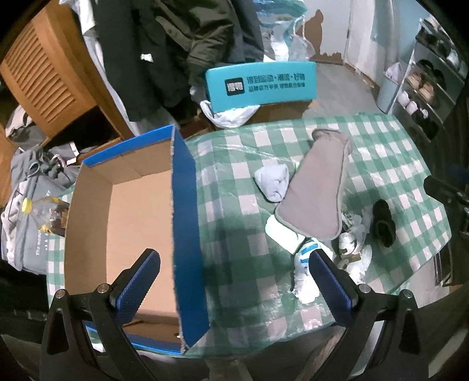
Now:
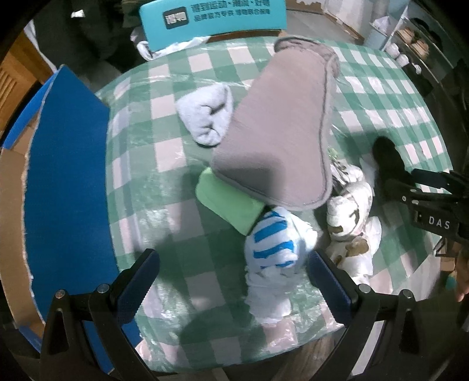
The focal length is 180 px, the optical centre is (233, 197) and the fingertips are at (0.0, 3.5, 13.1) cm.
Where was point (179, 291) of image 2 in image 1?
[251, 288]
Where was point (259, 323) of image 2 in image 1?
[299, 308]
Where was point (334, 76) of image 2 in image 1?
[349, 153]
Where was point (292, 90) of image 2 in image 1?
[323, 172]
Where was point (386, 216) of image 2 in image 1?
[379, 246]
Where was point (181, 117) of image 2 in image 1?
[257, 182]
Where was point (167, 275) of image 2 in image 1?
[244, 278]
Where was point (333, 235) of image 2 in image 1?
[342, 254]
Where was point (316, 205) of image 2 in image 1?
[332, 238]
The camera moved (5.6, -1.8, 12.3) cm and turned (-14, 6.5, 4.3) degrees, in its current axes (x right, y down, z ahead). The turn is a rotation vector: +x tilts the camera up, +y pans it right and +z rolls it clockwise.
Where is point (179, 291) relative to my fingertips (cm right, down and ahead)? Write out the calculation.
Same point in image 1: (251, 288)
Lens distortion: too large to triangulate
Estimated depth: about 14.6 cm
Right of the camera: about -5.0 cm
Down from the camera: about 8.8 cm
Offset = (right, down, depth) - fingertips = (-5.0, 8.8, 14.6) - (0.0, 3.5, 13.1) = (-5.0, 5.3, 1.5) cm
Would the fingertips close on that exact spot? no
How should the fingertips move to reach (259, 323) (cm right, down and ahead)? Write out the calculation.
Same point in image 1: (299, 308)
Lens distortion: significant, but it mostly cancels in the depth
Without the rotation = (299, 308) rotated by (14, -6.5, -4.3) degrees = (277, 248)
Disparity in y = 248 - 323 = -75 px
Pixels from centre = 248 - 197 = 51 px
Depth = (focal length * move down - pixels from centre * move ahead) / disparity = (180 * (-1.8) - 51 * 12.3) / (-75) = (-324 - 627.3) / (-75) = -951.3 / (-75) = 12.7 cm
Right of the camera: about 2.3 cm
Down from the camera: about 10.9 cm
Offset = (right, down, depth) - fingertips = (2.3, 10.9, 12.7) - (0.0, 3.5, 13.1) = (2.3, 7.4, -0.4) cm
Would the fingertips close on that exact spot? no
